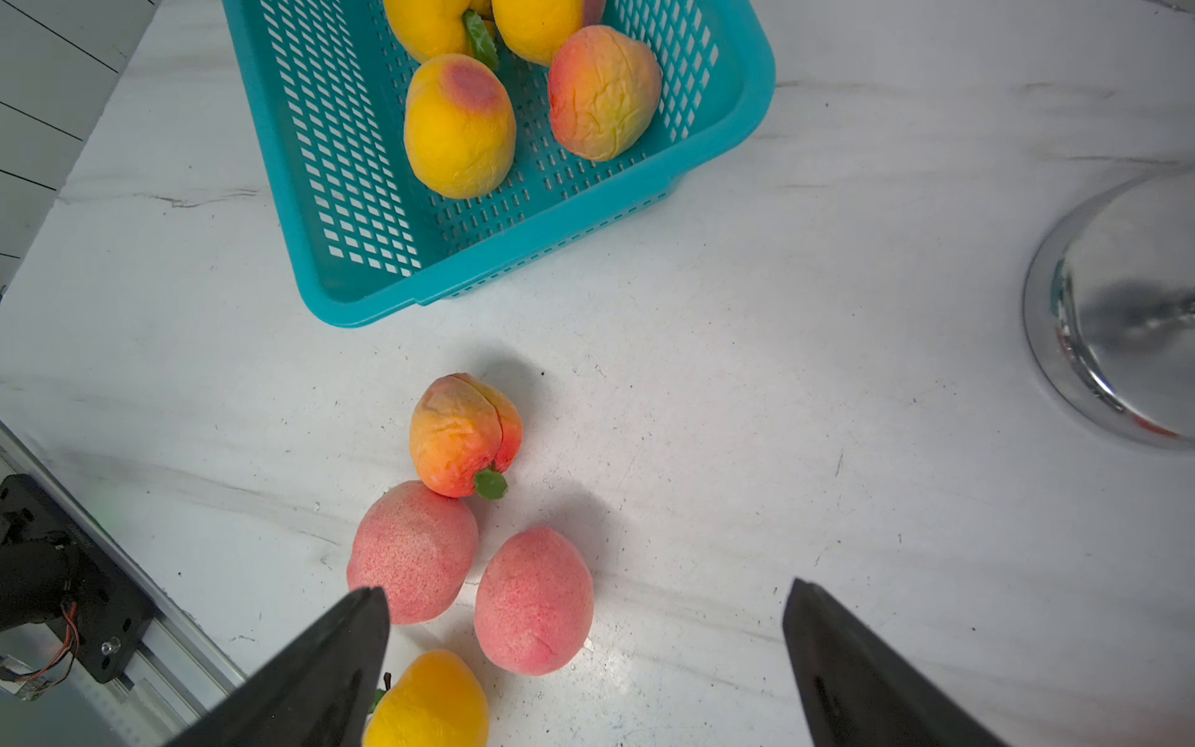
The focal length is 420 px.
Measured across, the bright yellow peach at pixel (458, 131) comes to 69 mm.
